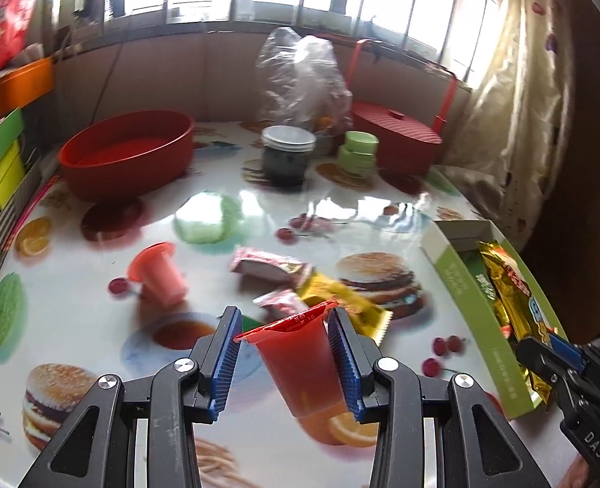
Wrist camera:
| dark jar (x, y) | [287, 155] |
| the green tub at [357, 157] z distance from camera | 377 mm |
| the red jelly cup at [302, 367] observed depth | 94 mm |
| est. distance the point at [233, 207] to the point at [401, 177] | 306 mm |
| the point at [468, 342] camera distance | 216 mm |
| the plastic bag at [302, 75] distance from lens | 350 mm |
